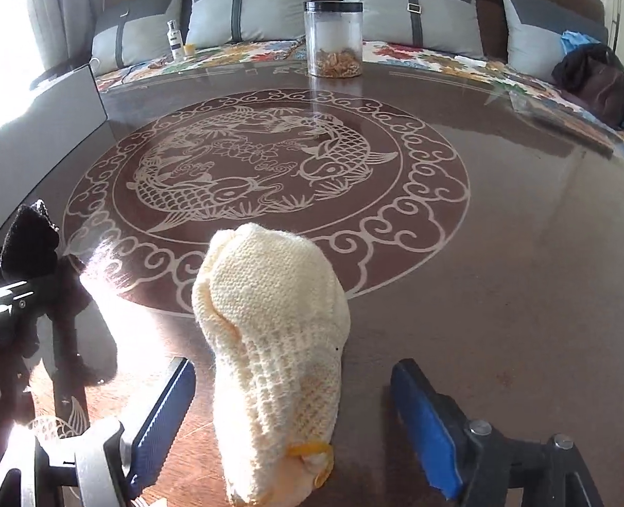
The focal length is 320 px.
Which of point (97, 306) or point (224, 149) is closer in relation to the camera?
point (97, 306)

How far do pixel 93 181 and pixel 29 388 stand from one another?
0.700 ft

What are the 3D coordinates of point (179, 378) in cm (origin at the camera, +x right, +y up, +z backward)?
(-4.5, -4.2, -9.5)

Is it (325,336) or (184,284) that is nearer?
(325,336)

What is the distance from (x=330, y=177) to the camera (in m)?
0.229

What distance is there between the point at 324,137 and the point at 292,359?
23.3 centimetres

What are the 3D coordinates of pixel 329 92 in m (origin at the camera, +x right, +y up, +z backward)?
(0.024, 0.202, -0.362)

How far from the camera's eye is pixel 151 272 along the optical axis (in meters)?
0.173

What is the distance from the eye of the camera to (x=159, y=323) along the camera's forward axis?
5.84 inches

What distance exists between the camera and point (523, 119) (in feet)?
1.112

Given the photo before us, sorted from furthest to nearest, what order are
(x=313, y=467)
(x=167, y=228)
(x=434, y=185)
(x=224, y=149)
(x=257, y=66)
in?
(x=257, y=66), (x=224, y=149), (x=434, y=185), (x=167, y=228), (x=313, y=467)

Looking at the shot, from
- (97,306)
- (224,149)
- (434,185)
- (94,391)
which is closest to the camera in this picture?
(94,391)

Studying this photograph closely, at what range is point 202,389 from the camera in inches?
4.93

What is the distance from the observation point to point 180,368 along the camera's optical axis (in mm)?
99

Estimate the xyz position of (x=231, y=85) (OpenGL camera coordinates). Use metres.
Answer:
(-0.114, 0.252, -0.414)

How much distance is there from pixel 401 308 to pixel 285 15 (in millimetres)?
1264

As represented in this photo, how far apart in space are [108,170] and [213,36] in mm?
1137

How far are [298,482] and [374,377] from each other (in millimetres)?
58

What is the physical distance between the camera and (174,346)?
140 mm

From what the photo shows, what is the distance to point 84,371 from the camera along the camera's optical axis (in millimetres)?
127

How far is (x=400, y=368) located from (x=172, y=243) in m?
0.154

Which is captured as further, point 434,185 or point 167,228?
point 434,185

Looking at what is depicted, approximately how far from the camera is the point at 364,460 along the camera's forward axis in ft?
0.340
